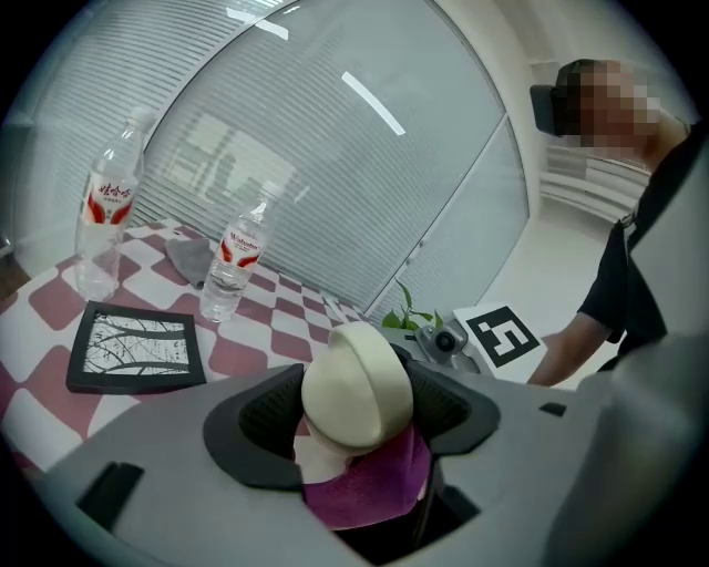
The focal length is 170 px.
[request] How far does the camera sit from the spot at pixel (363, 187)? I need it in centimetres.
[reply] Roughly 57.1 centimetres.
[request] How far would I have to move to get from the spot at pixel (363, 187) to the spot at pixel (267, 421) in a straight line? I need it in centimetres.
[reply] approx 66.3 centimetres
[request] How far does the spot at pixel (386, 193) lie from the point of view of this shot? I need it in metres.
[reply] About 0.612 metres.
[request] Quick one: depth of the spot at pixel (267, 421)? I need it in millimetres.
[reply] 64 millimetres from the camera.
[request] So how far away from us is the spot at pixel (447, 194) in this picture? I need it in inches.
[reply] 28.3 inches or so.
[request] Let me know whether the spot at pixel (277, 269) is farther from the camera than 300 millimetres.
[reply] Yes.
